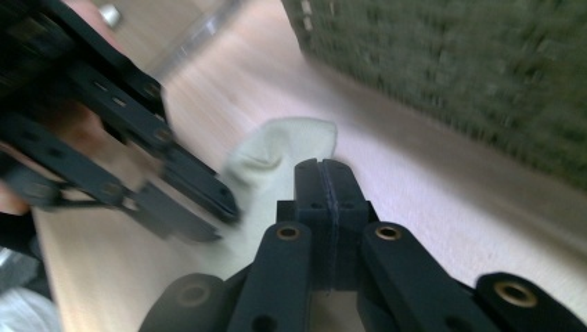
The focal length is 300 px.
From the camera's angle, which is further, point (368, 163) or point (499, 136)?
point (368, 163)

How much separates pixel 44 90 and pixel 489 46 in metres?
0.162

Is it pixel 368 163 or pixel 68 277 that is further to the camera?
pixel 68 277

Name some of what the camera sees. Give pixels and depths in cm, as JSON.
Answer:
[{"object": "cloth", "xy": [277, 162], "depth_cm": 13.7}]

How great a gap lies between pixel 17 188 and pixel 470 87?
163 millimetres

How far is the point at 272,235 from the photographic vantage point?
2.66 inches

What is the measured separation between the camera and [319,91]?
0.169 meters

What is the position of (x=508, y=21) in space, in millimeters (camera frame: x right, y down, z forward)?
(59, -39, 81)

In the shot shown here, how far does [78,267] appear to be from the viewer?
6.73 inches

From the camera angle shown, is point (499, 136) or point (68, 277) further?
point (68, 277)

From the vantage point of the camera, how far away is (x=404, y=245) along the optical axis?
0.213ft

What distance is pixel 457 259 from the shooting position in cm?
10.9

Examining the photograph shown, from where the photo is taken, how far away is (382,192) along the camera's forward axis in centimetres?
13.0

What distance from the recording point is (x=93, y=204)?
11.7 cm

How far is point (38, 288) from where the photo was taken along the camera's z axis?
25.6 centimetres

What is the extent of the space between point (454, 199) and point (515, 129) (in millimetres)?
33

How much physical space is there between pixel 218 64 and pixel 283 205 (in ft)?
0.524

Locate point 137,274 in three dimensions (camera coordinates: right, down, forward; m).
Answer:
(-0.080, 0.057, 0.155)
